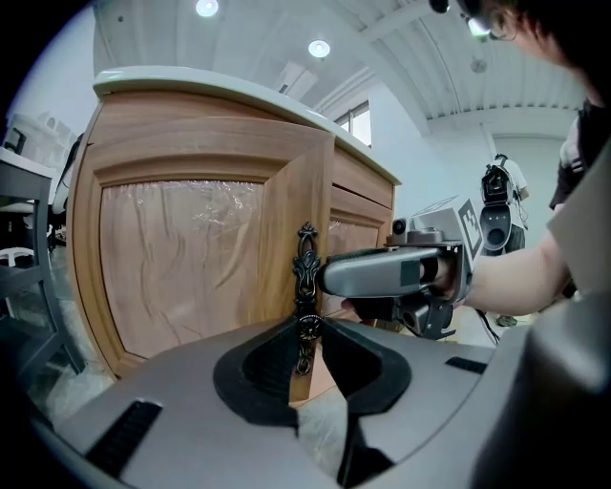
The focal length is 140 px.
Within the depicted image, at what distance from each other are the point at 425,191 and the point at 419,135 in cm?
115.1

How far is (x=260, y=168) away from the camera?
105 millimetres

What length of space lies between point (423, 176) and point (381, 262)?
9.854 feet

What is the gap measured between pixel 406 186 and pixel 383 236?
2.764 metres

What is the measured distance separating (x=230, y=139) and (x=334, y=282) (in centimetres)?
13.7

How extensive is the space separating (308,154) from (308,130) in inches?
0.99

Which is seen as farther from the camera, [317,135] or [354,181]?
[354,181]

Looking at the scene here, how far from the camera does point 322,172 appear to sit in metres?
0.103

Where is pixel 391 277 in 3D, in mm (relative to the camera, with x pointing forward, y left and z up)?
(103, -66, -24)

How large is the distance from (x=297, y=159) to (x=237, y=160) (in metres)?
0.048

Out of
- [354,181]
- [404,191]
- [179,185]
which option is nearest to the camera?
[179,185]

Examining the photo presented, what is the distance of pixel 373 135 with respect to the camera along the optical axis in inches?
106.70

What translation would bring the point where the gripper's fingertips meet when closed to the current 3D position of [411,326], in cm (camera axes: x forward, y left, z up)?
(1.6, -10.6, -3.3)

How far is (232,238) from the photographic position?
0.109m

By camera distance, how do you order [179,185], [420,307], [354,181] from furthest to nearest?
[354,181], [420,307], [179,185]

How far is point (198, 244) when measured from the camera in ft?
0.326

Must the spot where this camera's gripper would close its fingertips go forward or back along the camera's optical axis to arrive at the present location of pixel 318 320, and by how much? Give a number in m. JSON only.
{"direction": "back", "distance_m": 0.022}

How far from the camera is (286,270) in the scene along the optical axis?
0.345 ft

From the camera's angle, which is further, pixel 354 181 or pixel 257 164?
pixel 354 181

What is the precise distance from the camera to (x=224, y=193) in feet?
0.341

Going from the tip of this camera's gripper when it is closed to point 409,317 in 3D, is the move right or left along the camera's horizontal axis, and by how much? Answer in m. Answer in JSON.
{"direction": "right", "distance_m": 0.102}

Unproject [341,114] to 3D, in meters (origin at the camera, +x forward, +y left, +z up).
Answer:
(3.810, -1.154, 4.528)

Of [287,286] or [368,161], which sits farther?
[368,161]

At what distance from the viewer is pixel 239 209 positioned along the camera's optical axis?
0.357 feet

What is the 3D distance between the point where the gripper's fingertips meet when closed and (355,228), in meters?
0.205

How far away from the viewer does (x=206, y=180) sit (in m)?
0.098

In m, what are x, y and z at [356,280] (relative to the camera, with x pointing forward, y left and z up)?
(0.103, -0.036, -0.024)
